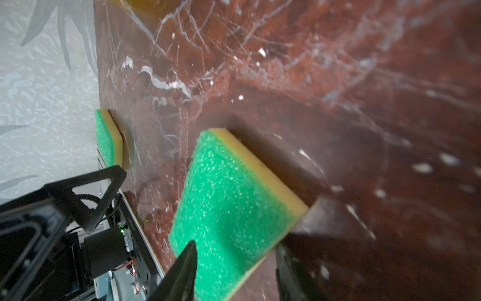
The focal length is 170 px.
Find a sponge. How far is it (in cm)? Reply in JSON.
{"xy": [239, 210], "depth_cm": 9.1}
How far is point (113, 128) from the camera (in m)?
0.313
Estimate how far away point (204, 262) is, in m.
0.114
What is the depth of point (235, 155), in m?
0.093
